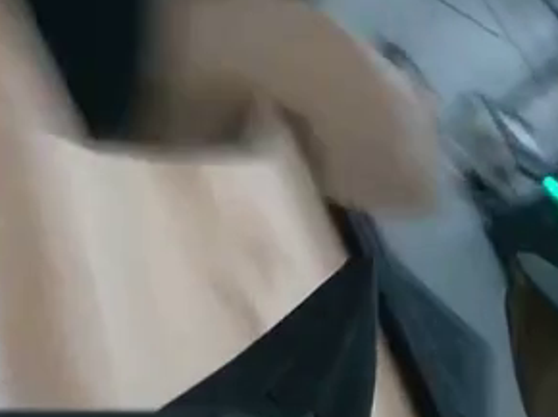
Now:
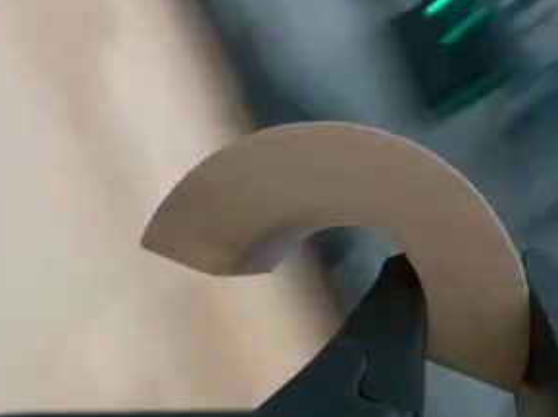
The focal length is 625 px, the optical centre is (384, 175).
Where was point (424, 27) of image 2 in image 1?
[539, 218]
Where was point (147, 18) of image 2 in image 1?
[307, 243]
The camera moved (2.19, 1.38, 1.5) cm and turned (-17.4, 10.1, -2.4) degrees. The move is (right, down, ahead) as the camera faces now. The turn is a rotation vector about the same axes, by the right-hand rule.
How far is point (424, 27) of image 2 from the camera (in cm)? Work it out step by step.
Match in image 1: (539, 218)
Lens distortion: small
Corrected for the turn = (539, 218) rotated by (17.4, -10.1, 2.4) degrees = (429, 31)
Parallax in x = 429 - 424 = 5 px, too small to triangulate
Estimated depth ≈ 217.7 cm
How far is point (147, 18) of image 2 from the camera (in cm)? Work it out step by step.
Match in image 1: (307, 243)
Lens distortion: small
Corrected for the turn = (307, 243) rotated by (17.4, -10.1, 2.4) degrees = (190, 44)
Parallax in x = 190 - 147 = 43 px
Pixels from centre = 190 - 384 = -194 px
Depth = (focal length * move right - pixels from centre * move ahead) / parallax = (625 * 2.19 - (-194) * 1.5) / 43 = (1368.75 - (-291)) / 43 = 1659.75 / 43 = 38.6 cm
